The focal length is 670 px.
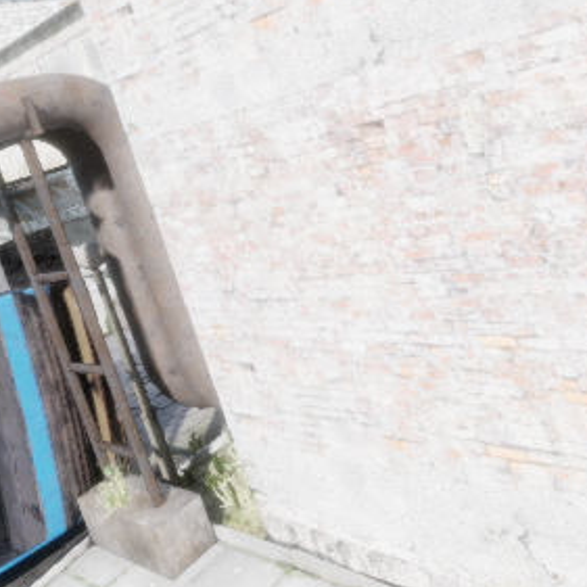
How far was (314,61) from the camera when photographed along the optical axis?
15.0 feet

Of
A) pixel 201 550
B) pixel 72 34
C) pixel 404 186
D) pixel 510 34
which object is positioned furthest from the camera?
pixel 72 34

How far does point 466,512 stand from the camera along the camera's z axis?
17.9 feet

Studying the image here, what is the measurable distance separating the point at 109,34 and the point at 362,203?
3.14 m

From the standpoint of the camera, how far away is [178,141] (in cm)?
611

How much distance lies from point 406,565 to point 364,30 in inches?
180

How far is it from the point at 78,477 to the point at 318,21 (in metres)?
6.88

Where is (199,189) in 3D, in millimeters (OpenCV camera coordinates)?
(-835, -985, 6184)

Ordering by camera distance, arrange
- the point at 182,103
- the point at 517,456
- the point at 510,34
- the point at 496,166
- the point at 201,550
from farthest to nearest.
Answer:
the point at 201,550 → the point at 182,103 → the point at 517,456 → the point at 496,166 → the point at 510,34

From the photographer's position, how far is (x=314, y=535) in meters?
7.18

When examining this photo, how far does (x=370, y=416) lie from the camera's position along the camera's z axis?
19.0ft

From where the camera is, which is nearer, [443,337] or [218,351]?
[443,337]

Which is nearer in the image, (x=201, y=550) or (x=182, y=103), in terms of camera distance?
(x=182, y=103)

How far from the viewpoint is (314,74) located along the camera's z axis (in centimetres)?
463

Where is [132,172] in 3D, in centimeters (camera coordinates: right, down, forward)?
(-176, -140, 764)

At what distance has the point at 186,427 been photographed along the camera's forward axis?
11394 mm

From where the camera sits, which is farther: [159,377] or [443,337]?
[159,377]

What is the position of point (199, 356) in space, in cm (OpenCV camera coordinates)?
(-103, 64, 824)

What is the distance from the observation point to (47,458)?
8.95 m

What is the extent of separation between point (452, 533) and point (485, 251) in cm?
256

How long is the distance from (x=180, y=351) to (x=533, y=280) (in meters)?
5.05

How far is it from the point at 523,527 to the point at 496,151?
2.83m

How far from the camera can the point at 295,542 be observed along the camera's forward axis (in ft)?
24.6
